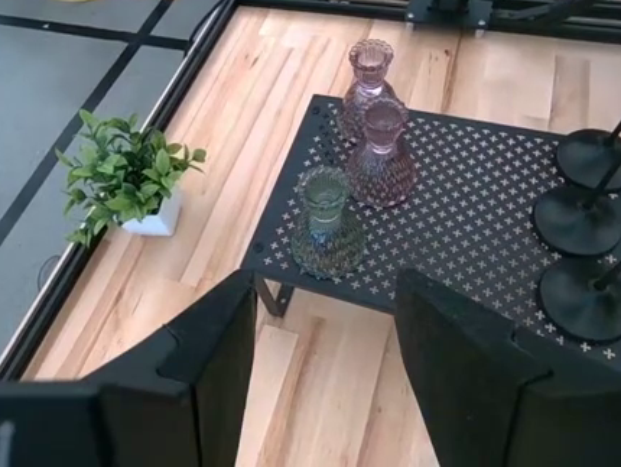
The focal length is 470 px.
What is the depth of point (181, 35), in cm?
217.7
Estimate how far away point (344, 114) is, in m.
0.482
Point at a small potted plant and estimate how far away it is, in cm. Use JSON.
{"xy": [129, 168], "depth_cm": 52.3}
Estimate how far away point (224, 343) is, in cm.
7.2
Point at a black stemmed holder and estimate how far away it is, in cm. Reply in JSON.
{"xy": [578, 226], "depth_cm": 39.2}
